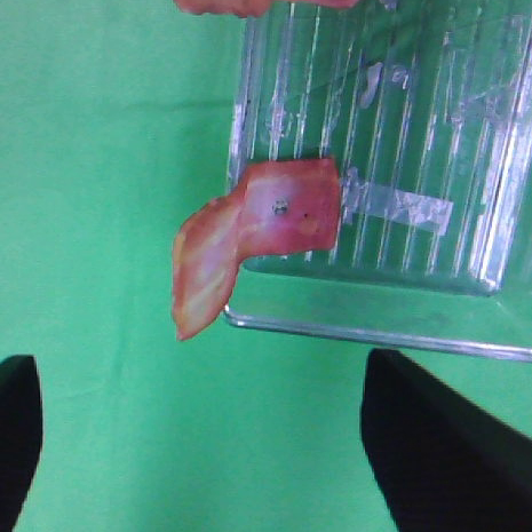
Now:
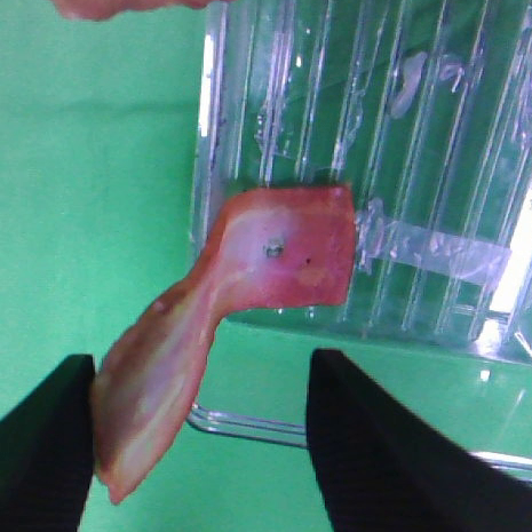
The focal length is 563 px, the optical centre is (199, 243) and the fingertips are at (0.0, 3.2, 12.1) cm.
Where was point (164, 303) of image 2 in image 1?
[216, 202]
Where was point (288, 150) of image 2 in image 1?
[290, 134]
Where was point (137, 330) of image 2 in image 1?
[197, 217]
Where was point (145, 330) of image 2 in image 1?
[203, 218]
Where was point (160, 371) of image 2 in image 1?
[211, 253]
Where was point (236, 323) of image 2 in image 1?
[253, 271]
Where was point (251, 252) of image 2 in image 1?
[263, 210]
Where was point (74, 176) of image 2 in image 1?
[133, 159]
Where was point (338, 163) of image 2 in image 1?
[325, 142]
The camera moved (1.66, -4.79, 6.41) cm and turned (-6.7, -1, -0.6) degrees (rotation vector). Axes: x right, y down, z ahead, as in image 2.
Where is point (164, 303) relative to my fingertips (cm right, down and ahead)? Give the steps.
In image 1: (216, 202)
Lens distortion: small
Without the rotation = (216, 202) rotated by (6.7, 1, 0.6) degrees = (227, 135)
Shift in y = 135 − 303 = -168 px
Pixels from centre = 135 − 243 = -108 px
Depth = (focal length × move down − pixels from centre × move ahead) / shift = (563 × (-4.79) − (-108) × 6.41) / (-168) = (-2696.77 − (-692.28)) / (-168) = -2004.49 / (-168) = 11.9 cm
Right of the camera = (x − centre x) × depth / focal length = (164 − 199) × 11.9 / 563 = -0.7 cm
Down from the camera = (y − centre y) × depth / focal length = (303 − 243) × 11.9 / 563 = 1.3 cm
Offset = (right, down, depth) − fingertips = (-0.7, 1.3, 11.9) − (0.0, 3.2, 12.1) = (-0.7, -1.9, -0.2) cm
Between the fingers? maybe
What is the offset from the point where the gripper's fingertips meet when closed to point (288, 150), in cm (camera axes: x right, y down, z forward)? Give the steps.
In image 1: (290, 134)
Lens distortion: small
Without the rotation = (290, 134) rotated by (6.7, 1, 0.6) degrees = (305, 64)
Shift in y = 64 − 150 = -86 px
Pixels from centre = 64 − 243 = -179 px
Depth = (focal length × move down − pixels from centre × move ahead) / shift = (563 × (-4.79) − (-179) × 6.41) / (-86) = (-2696.77 − (-1147.39)) / (-86) = -1549.38 / (-86) = 18.0 cm
Right of the camera = (x − centre x) × depth / focal length = (288 − 199) × 18.0 / 563 = 2.8 cm
Down from the camera = (y − centre y) × depth / focal length = (150 − 243) × 18.0 / 563 = -3.0 cm
Offset = (right, down, depth) − fingertips = (2.8, -3.0, 18.0) − (0.0, 3.2, 12.1) = (2.8, -6.2, 5.9) cm
Between the fingers? no
